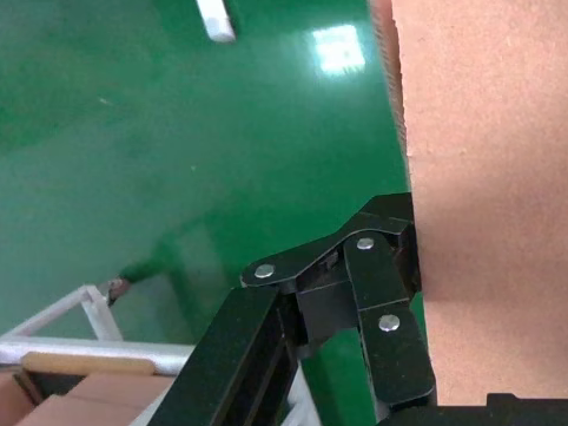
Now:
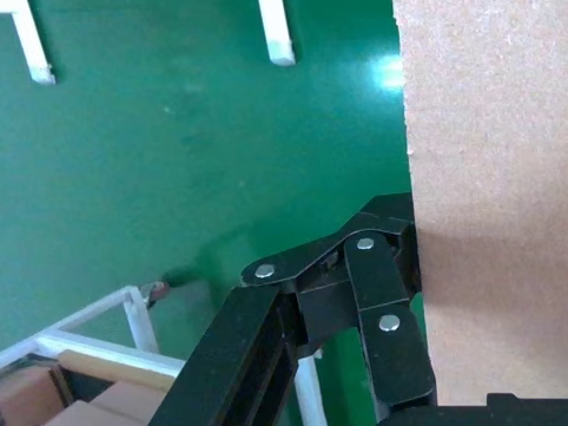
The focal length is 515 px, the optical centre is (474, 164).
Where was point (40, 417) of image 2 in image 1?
[12, 418]
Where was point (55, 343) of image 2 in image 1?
[16, 348]
